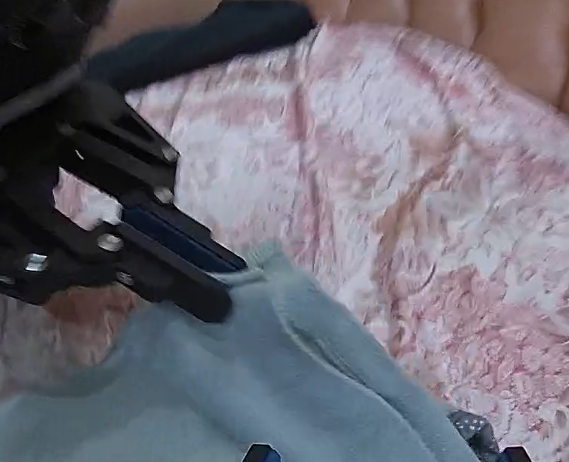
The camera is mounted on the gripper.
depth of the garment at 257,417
6.1 in
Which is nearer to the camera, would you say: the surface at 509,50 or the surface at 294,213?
the surface at 294,213
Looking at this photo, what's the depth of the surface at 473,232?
9.7 in
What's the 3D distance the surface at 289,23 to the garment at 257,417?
18.0 in
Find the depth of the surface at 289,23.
19.5 in
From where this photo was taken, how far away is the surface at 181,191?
11.5 in
